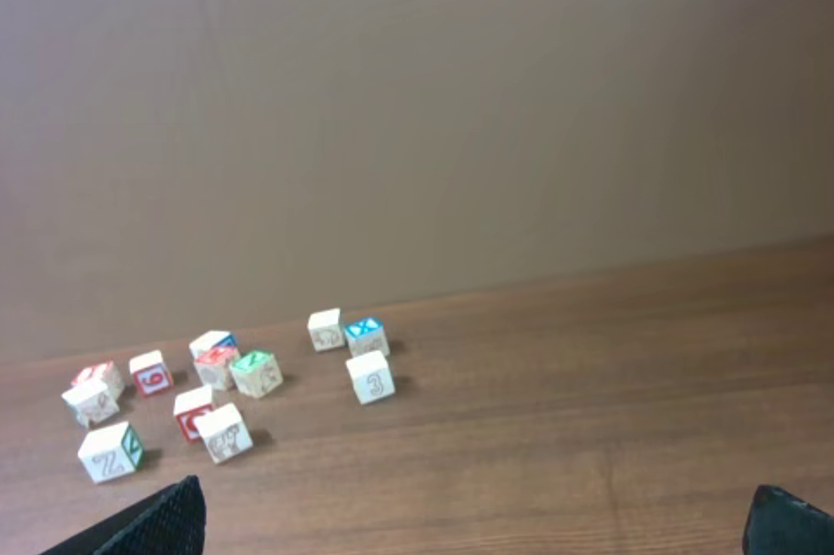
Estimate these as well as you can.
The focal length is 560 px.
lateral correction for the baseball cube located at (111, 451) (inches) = left: 10.9
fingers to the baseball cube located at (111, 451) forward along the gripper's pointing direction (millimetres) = 265
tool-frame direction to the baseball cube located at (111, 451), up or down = down
